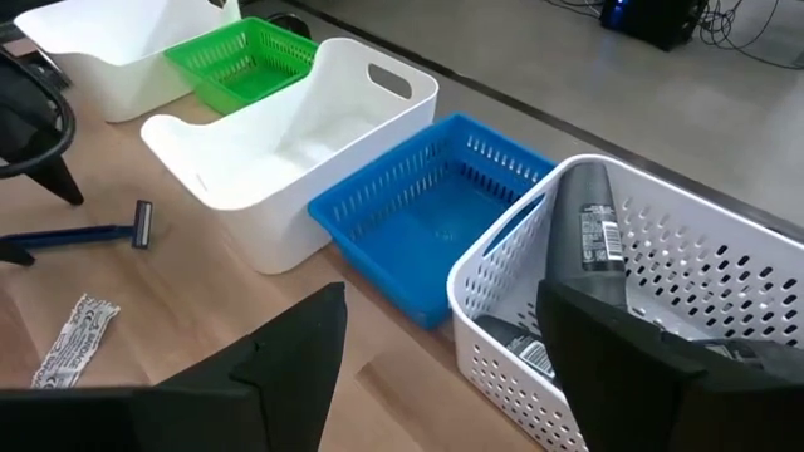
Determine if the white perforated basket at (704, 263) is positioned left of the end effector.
No
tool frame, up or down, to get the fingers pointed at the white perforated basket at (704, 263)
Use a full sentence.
To aim directly at the white perforated basket at (704, 263), the end effector must shift, in its own frame, down.
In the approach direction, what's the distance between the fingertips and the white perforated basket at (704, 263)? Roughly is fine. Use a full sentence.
Moving straight along its axis, the tool tip reaches the level of the white perforated basket at (704, 263) after 12 centimetres.
